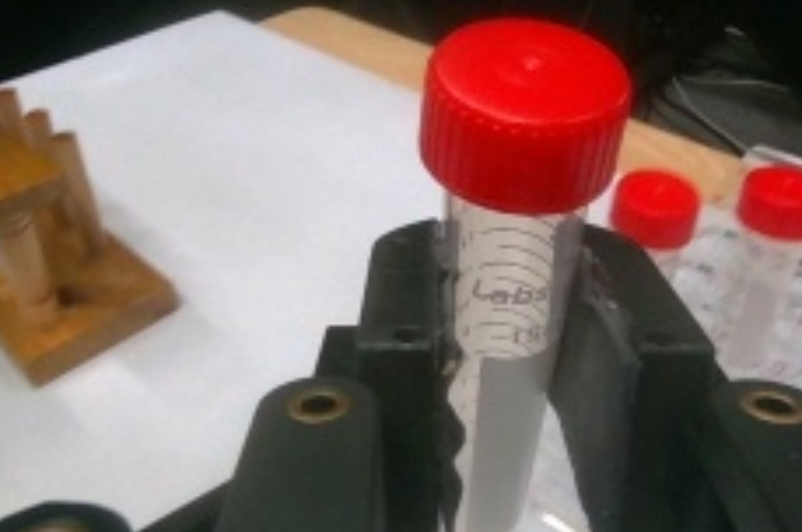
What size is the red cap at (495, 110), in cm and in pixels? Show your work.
Real size ≈ 1.7 cm
Edges: (425, 94), (616, 139)
Apparent size = √((616 - 425)² + (139 - 94)²) = 196 px
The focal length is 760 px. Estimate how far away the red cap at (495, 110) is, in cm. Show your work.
Distance from the camera = focal length · real size / apparent size = 760 · 1.7 / 196 = 6.6 cm
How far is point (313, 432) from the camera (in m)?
0.063
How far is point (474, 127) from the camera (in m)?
0.062
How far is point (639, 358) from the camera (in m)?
0.069
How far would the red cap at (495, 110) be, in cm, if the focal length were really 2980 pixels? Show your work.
Distance from the camera = focal length · real size / apparent size = 2980 · 1.7 / 196 = 25.8 cm
